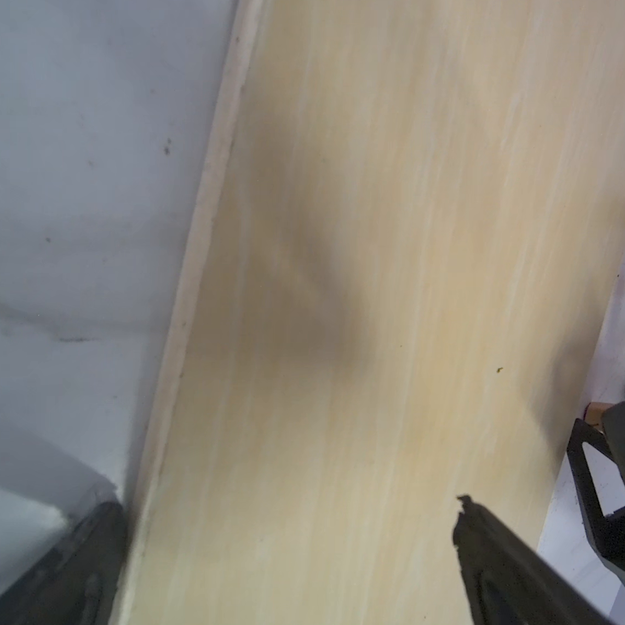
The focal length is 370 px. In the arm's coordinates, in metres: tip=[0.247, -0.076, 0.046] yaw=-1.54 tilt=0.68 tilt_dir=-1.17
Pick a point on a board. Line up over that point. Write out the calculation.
Board: pixel (437, 130)
Where the gripper would land: (260, 483)
Error right in the picture ≈ 0.069 m
Error up in the picture ≈ 0.099 m
Picture right, in the arm's axes = (cos(yaw), sin(yaw)) = (cos(-1.54), sin(-1.54)) = (0.031, -1.000)
Picture up, in the arm's axes = (-sin(yaw), cos(yaw)) = (1.000, 0.031)
Move = error right × picture right + error up × picture up = 0.069 × (0.031, -1.000) + 0.099 × (1.000, 0.031) = (0.101, -0.066) m
New position = tip + move = (0.247, -0.076) + (0.101, -0.066) = (0.348, -0.142) m
Distance to move = √(0.101² + (-0.066)²) = 0.121 m
Lined up before the move (within 0.02 m)? 0.121 ≥ 0.02, so no
